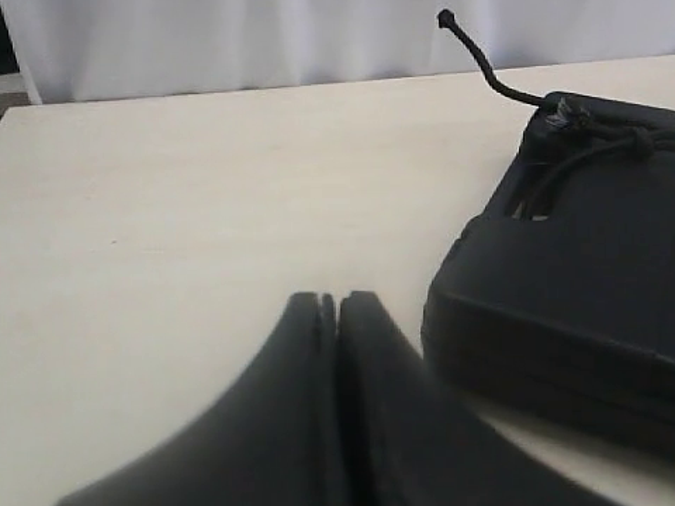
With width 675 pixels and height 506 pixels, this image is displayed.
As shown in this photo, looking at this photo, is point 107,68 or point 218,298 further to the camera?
point 107,68

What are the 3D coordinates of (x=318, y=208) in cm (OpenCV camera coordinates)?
(-1.4, -3.2, 50.3)

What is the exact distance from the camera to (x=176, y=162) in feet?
1.858

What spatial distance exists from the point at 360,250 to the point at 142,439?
18.1cm

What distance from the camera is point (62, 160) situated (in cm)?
57.6

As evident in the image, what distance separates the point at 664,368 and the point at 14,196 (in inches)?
18.17

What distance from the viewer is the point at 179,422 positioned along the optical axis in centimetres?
35.6

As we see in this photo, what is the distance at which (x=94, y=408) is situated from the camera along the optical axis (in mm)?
366

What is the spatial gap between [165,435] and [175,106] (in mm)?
385

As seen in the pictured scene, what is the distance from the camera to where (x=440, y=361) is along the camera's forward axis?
348 mm

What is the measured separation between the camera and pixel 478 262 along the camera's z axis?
0.342 metres

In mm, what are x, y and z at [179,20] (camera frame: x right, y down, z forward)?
(-147, -215, 628)

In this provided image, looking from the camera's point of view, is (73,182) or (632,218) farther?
(73,182)

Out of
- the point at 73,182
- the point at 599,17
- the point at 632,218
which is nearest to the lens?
the point at 632,218

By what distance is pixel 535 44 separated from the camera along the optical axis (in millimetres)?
698

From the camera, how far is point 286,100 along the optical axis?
0.655 m

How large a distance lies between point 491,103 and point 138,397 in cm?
41.7

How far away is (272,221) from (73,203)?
156mm

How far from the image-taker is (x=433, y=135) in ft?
1.921

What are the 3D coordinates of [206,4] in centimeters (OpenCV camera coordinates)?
(-12.1, -22.8, 62.1)

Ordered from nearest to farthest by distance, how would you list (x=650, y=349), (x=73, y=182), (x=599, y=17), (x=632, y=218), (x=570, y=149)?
(x=650, y=349) → (x=632, y=218) → (x=570, y=149) → (x=73, y=182) → (x=599, y=17)

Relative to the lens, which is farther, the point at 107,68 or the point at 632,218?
the point at 107,68

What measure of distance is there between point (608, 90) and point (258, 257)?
392 mm
